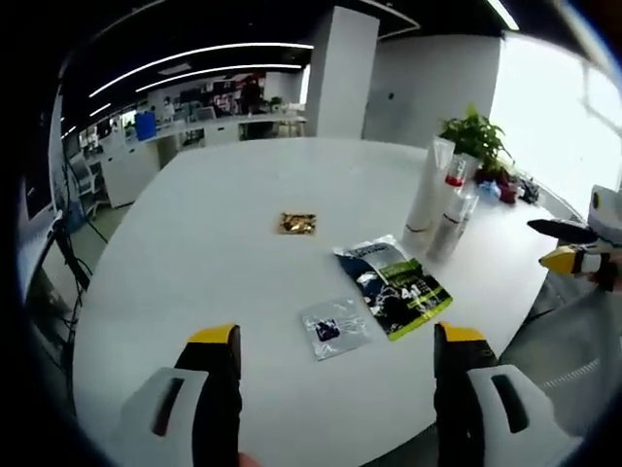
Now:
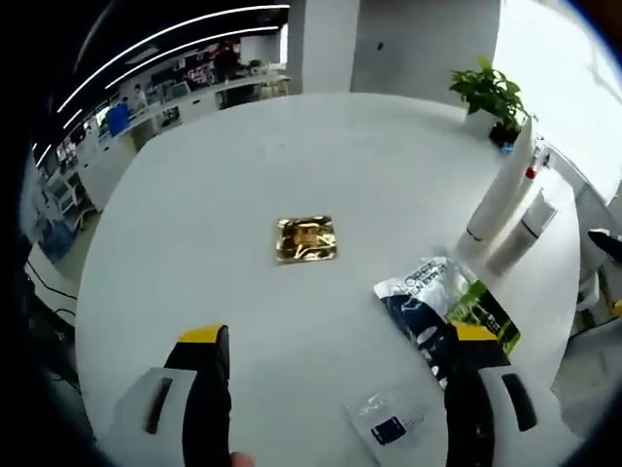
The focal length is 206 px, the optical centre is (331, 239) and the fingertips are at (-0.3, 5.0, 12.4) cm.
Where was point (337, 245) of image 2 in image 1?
[316, 229]
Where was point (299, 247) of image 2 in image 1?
[292, 227]
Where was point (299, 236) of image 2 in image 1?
[293, 221]
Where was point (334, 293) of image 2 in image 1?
[308, 250]
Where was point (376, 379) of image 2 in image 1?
[323, 297]
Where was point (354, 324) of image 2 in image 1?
[316, 265]
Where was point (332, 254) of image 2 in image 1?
[312, 233]
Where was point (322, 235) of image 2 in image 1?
[307, 223]
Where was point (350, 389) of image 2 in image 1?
[304, 300]
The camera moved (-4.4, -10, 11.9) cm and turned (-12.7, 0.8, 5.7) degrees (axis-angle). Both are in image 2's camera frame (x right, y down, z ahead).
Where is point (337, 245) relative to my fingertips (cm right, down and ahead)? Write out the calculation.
In image 1: (316, 229)
Lens distortion: small
Corrected for the turn = (316, 229) rotated by (12.7, -0.8, -5.7) degrees = (309, 184)
Parallax in y = 184 − 245 = -61 px
Pixels from centre = 184 − 239 = -55 px
Depth = (focal length × move down − pixels from centre × move ahead) ÷ parallax = (206 × (-10) − (-55) × 11.9) ÷ (-61) = (-2060 − (-654.5)) ÷ (-61) = -1405.5 ÷ (-61) = 23.0 cm
Right of the camera = (x − centre x) × depth ÷ focal length = (337 − 331) × 23.0 ÷ 206 = 0.7 cm
Down from the camera = (y − centre y) × depth ÷ focal length = (245 − 239) × 23.0 ÷ 206 = 0.7 cm
From the fingertips = (right, down, depth) − fingertips = (0.7, 0.7, 23.0) − (-0.3, 5.0, 12.4) = (1.0, -4.3, 10.6) cm
Would the fingertips close on that exact spot? no
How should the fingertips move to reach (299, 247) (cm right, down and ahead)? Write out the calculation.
In image 1: (292, 227)
Lens distortion: small
Corrected for the turn = (292, 227) rotated by (12.7, -0.8, -5.7) degrees = (284, 184)
Parallax in y = 184 − 247 = -63 px
Pixels from centre = 184 − 239 = -55 px
Depth = (focal length × move down − pixels from centre × move ahead) ÷ parallax = (206 × (-10) − (-55) × 11.9) ÷ (-63) = (-2060 − (-654.5)) ÷ (-63) = -1405.5 ÷ (-63) = 22.3 cm
Right of the camera = (x − centre x) × depth ÷ focal length = (299 − 331) × 22.3 ÷ 206 = -3.5 cm
Down from the camera = (y − centre y) × depth ÷ focal length = (247 − 239) × 22.3 ÷ 206 = 0.9 cm
From the fingertips = (right, down, depth) − fingertips = (-3.5, 0.9, 22.3) − (-0.3, 5.0, 12.4) = (-3.2, -4.1, 9.9) cm
Would the fingertips close on that exact spot? no
